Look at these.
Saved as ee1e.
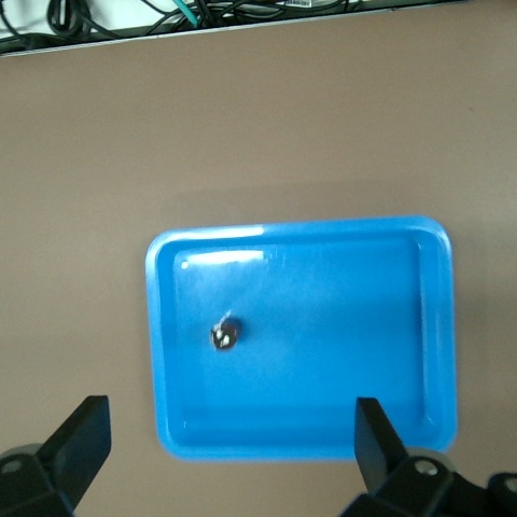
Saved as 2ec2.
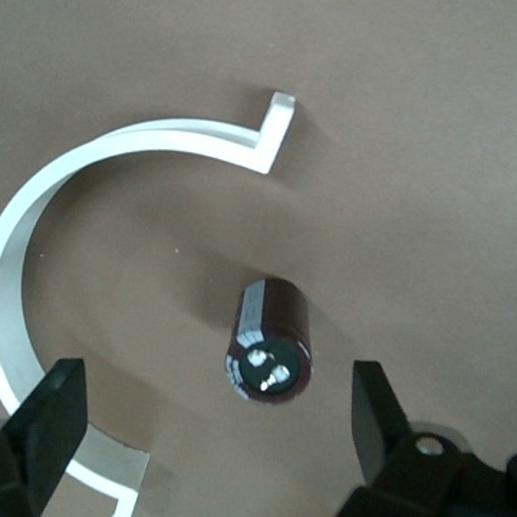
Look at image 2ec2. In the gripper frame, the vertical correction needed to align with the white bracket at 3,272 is 2.5 centimetres up.
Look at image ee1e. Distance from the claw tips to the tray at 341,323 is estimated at 33.5 centimetres.
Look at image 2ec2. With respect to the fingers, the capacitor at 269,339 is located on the right.
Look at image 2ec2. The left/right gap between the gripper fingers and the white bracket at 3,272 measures 8.8 centimetres left.
